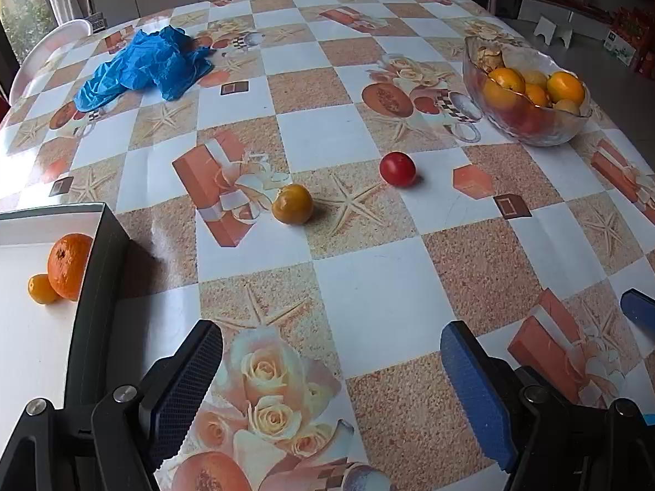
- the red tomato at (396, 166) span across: 0.022 m
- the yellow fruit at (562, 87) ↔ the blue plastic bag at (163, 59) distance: 0.373 m
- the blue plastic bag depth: 0.276 m
